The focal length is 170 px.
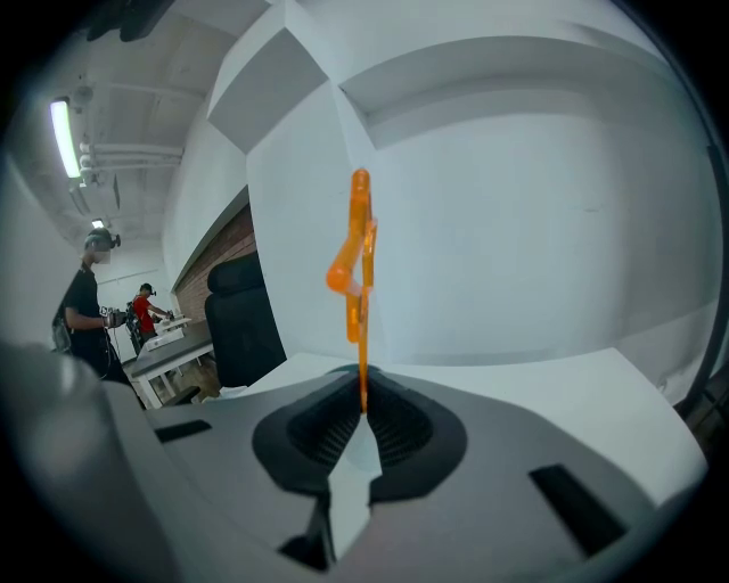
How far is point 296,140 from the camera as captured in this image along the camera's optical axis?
0.347m

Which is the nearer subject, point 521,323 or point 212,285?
point 521,323

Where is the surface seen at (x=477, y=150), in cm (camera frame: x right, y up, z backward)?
(28.9, 35.3, -32.1)

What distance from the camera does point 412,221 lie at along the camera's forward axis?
0.446 m

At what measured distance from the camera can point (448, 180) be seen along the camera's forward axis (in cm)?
37.7

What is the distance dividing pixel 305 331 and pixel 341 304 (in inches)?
6.71

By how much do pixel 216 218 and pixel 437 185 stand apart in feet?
3.499

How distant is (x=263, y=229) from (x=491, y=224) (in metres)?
0.642

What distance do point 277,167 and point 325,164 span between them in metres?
0.183

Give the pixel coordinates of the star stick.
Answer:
(360, 262)

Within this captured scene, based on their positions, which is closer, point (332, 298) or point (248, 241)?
point (332, 298)

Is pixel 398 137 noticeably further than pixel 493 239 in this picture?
Yes

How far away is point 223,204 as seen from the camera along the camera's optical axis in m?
0.676

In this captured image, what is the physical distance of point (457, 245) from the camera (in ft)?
1.342

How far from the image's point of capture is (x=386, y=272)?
15.23 inches

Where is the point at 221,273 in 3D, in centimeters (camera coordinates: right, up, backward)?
(-66.8, 7.1, -66.9)

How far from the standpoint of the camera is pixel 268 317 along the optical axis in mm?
649

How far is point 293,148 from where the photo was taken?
0.358 meters
